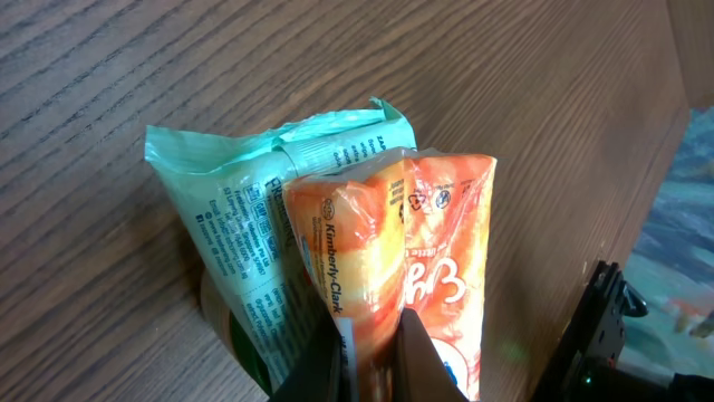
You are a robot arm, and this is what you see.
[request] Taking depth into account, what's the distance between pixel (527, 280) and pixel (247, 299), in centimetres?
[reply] 32.9 centimetres
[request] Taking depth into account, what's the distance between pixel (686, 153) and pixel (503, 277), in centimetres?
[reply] 67.6 centimetres
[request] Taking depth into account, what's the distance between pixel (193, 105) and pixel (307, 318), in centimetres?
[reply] 13.6 centimetres
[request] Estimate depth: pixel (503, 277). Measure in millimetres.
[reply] 331 millimetres
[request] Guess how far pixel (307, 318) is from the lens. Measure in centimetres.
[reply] 9.6 centimetres
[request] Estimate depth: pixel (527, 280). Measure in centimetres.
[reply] 35.3 centimetres
